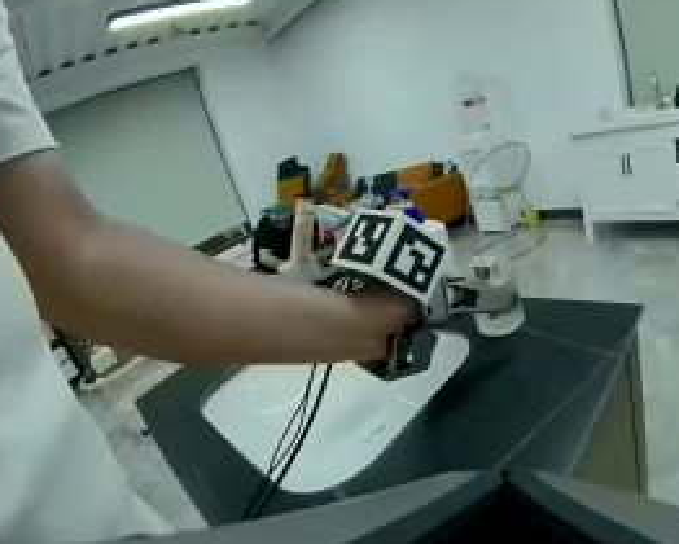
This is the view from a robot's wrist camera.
I need to know which is nearer the camera, the surface at (180,431) or the surface at (467,130). Answer: The surface at (180,431)
For this photo, is the surface at (638,213) or the surface at (672,161) closer to the camera? Answer: The surface at (672,161)
Camera distance of the surface at (465,104)? Answer: 284 cm
From where this photo was taken, how far away is the surface at (335,141)? Answer: 476 cm
Distance between the surface at (467,130) and the surface at (180,431) please Answer: 293 cm
